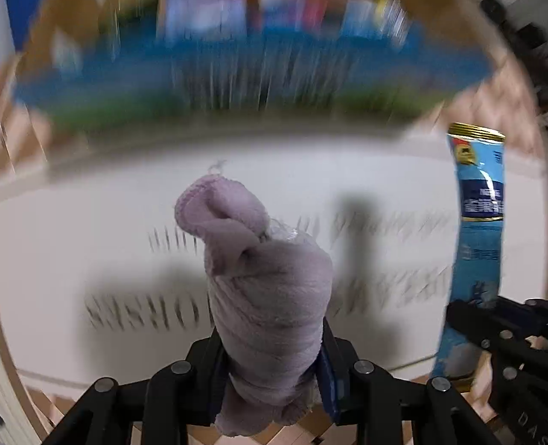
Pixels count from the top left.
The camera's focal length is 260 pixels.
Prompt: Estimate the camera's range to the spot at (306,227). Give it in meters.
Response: 0.21 meters or so.

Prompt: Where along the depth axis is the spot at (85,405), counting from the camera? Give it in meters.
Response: I'd estimate 0.05 meters.

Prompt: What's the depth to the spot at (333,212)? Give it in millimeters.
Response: Approximately 213 millimeters.

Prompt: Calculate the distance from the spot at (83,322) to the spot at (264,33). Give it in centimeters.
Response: They're about 26 centimeters apart.

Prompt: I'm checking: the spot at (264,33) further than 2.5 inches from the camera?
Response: yes

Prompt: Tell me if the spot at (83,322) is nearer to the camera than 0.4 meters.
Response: yes

